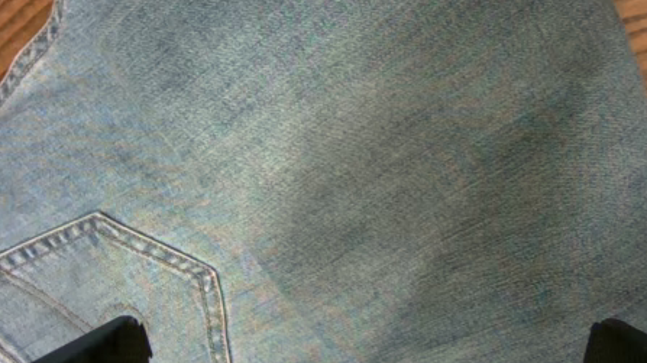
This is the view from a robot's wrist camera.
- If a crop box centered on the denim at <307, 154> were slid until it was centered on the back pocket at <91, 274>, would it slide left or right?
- Left
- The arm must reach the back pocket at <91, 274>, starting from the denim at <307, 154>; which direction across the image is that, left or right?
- Left
